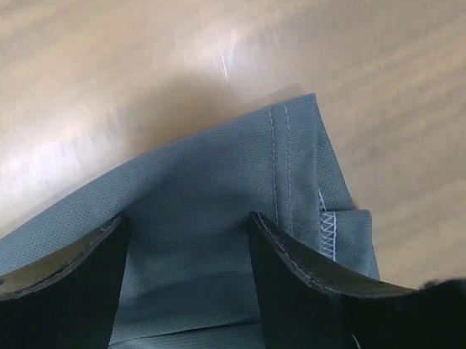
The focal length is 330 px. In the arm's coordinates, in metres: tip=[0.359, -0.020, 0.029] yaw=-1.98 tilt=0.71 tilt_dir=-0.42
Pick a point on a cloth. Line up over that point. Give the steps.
Cloth: at (186, 320)
Going straight down, the gripper lands at: (187, 222)
Error right in the image ≈ -0.001 m
Error up in the image ≈ -0.045 m
Image right, in the arm's axes = (cos(yaw), sin(yaw)) = (cos(-1.98), sin(-1.98)) = (-0.398, -0.917)
Image up, in the arm's axes = (-sin(yaw), cos(yaw)) = (0.917, -0.398)
Move = error right × image right + error up × image up = -0.001 × (-0.398, -0.917) + (-0.045) × (0.917, -0.398) = (-0.041, 0.019) m
Target = tip + move = (0.359, -0.020) + (-0.041, 0.019) = (0.318, -0.001) m
Length of the move = √((-0.041)² + 0.019²) = 0.045 m
Lined up to begin with (within 0.02 m)? 0.045 ≥ 0.02, so no
